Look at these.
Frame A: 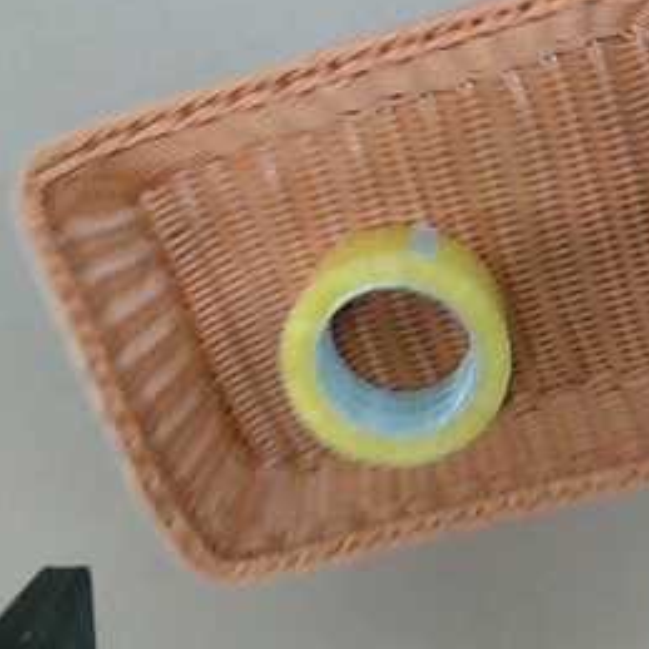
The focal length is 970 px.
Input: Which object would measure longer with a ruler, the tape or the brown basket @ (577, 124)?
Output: brown basket
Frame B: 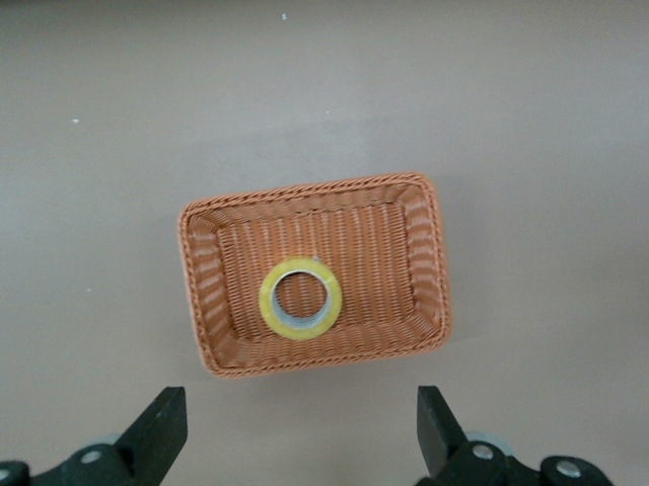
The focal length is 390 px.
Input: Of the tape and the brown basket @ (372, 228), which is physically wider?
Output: brown basket
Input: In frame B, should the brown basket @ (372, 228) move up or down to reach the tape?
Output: down
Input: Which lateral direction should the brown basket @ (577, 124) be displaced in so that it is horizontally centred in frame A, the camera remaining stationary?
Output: left
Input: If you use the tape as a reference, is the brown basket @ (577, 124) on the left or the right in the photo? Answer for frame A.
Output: right
